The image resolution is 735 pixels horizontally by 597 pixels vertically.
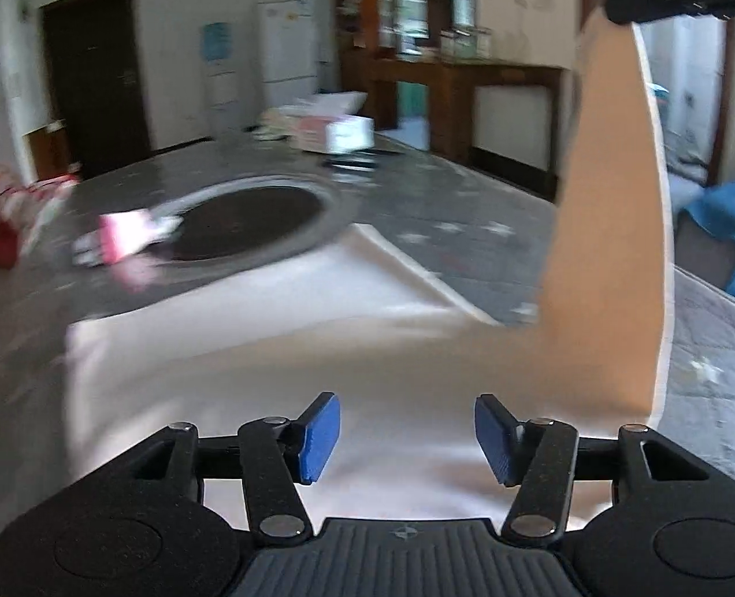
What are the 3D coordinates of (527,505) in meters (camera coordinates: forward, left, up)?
(0.063, -0.026, -0.035)

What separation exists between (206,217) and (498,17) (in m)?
2.443

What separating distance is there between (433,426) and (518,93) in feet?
8.322

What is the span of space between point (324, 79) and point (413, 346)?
4.423 m

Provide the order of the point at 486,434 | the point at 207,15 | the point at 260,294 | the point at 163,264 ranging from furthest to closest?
the point at 207,15 > the point at 163,264 > the point at 260,294 > the point at 486,434

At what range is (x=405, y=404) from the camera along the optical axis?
231mm

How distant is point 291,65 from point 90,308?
3.981 metres

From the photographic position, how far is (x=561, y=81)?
1.897m

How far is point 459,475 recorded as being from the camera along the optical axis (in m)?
0.183

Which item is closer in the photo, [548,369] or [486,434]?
[486,434]

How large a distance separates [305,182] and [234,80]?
13.092 feet

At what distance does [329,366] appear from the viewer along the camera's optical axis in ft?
0.867

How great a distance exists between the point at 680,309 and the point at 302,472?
33.2cm

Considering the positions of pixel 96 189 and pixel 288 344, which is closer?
pixel 288 344

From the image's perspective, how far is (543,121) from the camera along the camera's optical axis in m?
2.152

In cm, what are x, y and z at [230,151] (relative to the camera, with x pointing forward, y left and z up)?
(84.4, 29.5, 31.0)

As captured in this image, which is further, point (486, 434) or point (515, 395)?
point (515, 395)

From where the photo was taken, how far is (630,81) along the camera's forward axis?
0.156m

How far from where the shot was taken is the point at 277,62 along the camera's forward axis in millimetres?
3555

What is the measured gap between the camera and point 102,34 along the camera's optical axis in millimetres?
3039

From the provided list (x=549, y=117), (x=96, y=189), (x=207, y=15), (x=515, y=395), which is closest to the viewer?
(x=515, y=395)

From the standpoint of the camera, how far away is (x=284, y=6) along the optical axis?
3.289 meters

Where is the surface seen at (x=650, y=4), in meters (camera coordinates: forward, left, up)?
(0.133, -0.130, 0.141)
